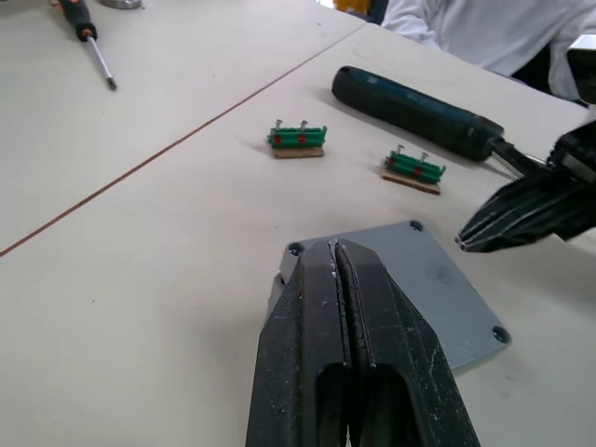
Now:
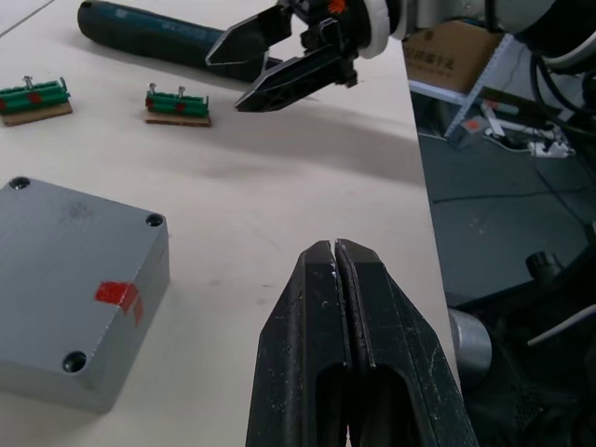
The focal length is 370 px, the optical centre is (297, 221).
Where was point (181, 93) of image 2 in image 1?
[423, 159]
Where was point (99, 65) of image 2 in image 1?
[341, 120]
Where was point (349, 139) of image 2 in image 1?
[579, 238]
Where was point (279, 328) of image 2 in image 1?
on the gripper
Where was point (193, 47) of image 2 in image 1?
[430, 119]
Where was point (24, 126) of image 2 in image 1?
[286, 160]
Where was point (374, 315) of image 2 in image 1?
on the gripper
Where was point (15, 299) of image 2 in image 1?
hidden
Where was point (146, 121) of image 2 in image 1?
[383, 177]
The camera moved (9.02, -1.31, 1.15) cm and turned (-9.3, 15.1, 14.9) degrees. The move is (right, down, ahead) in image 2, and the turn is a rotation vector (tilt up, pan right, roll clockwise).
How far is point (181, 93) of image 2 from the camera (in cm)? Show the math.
In image 1: (423, 159)
Lens distortion: small
Corrected for the turn = (423, 159) rotated by (9.3, -15.1, -14.9) degrees = (298, 82)
Shift in x = 298 - 181 = 117 px
Pixels from centre = 298 - 297 = 1 px
Depth = (focal length * move right - pixels from centre * move ahead) / shift = (370 * 9.02 - 1 * 1.15) / 117 = (3337.4 - 1.15) / 117 = 3336.25 / 117 = 28.5 cm
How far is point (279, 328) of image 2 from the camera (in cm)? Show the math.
In image 1: it moves with the camera, so can't triangulate
Depth by eye ~ 6.6 cm
